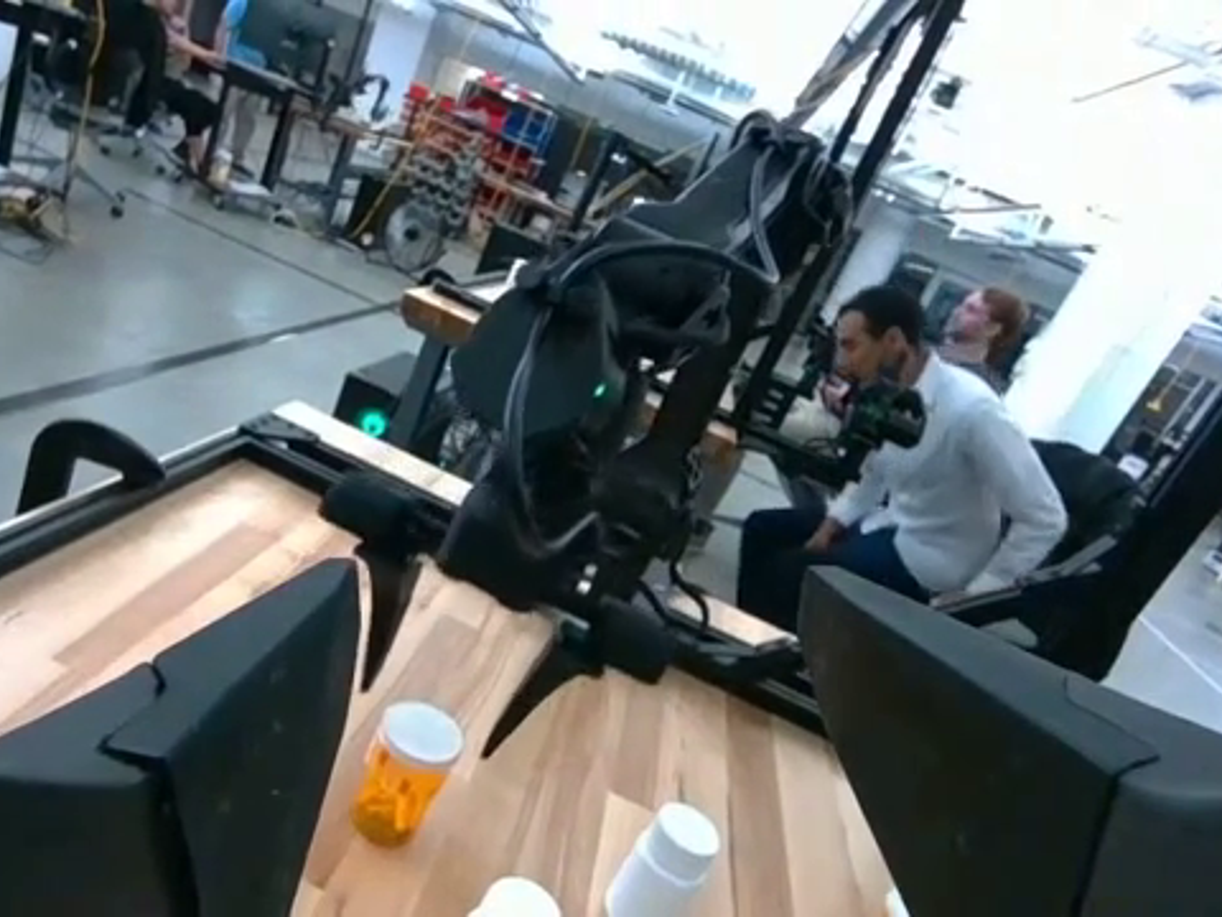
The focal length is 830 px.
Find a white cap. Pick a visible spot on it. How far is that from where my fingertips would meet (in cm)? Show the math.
Where the fingertips would meet: at (594, 608), depth ≈ 11.0 cm
White cap: at (683, 839), depth ≈ 44.2 cm
Ahead = object depth − fingertip depth = 44.2 − 11.0 = 33.2 cm
Right of the fingertips ≈ 7.9 cm
Down from the fingertips ≈ 18.3 cm
Distance = √(ahead² + right² + down²) = √(33.2² + 7.9² + 18.3²) = 38.7 cm
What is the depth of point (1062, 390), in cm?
443.8
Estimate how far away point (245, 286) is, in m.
4.254
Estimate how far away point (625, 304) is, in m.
0.397
